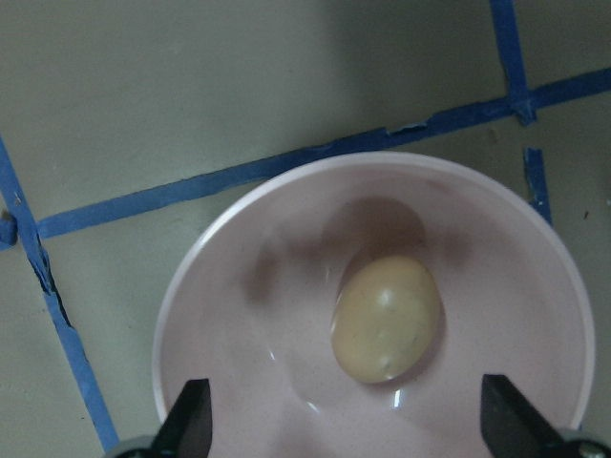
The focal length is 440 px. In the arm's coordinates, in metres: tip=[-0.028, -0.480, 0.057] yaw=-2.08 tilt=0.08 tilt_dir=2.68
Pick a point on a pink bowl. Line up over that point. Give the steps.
Pink bowl: pixel (244, 322)
Spot straight below the gripper: (337, 355)
Gap right in the picture ≈ -0.040 m
Gap up in the picture ≈ 0.010 m
Picture right, in the arm's axes = (cos(yaw), sin(yaw)) = (cos(-2.08), sin(-2.08)) = (-0.487, -0.873)
Picture up, in the arm's axes = (-sin(yaw), cos(yaw)) = (0.873, -0.487)
Move = gap right × picture right + gap up × picture up = -0.040 × (-0.487, -0.873) + 0.010 × (0.873, -0.487) = (0.028, 0.030) m
Goal = tip + move = (-0.028, -0.480) + (0.028, 0.030) = (0.000, -0.450) m
Length of the move = √(0.028² + 0.030²) = 0.041 m
Already lined up (within 0.02 m)? 0.041 ≥ 0.02, so no
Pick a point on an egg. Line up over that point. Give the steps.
Egg: pixel (389, 304)
Spot straight below the gripper: (337, 355)
Gap right in the picture ≈ 0.021 m
Gap up in the picture ≈ 0.023 m
Picture right, in the arm's axes = (cos(yaw), sin(yaw)) = (cos(-2.08), sin(-2.08)) = (-0.487, -0.873)
Picture up, in the arm's axes = (-sin(yaw), cos(yaw)) = (0.873, -0.487)
Move = gap right × picture right + gap up × picture up = 0.021 × (-0.487, -0.873) + 0.023 × (0.873, -0.487) = (0.010, -0.030) m
Goal = tip + move = (-0.028, -0.480) + (0.010, -0.030) = (-0.018, -0.510) m
Length of the move = √(0.010² + (-0.030)²) = 0.032 m
Already lined up (within 0.02 m)? 0.032 ≥ 0.02, so no
